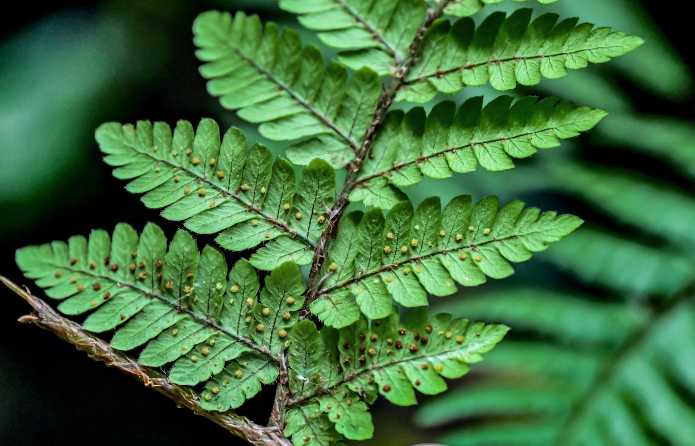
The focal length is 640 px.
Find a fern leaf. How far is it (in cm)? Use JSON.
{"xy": [175, 305], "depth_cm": 11.8}
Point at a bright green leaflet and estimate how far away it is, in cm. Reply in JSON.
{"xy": [435, 251], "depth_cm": 12.1}
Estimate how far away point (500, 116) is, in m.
0.118
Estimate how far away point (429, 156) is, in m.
0.119
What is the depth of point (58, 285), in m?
0.112
